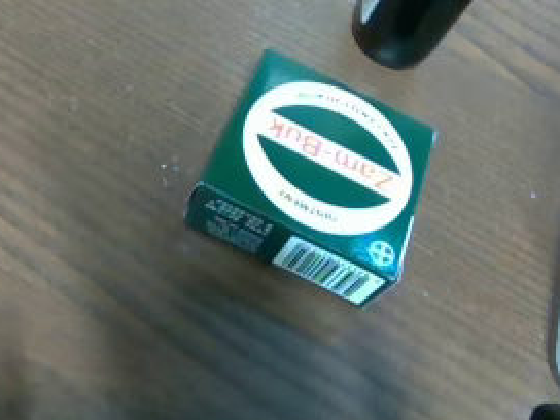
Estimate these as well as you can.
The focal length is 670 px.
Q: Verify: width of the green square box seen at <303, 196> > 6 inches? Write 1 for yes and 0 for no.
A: 0
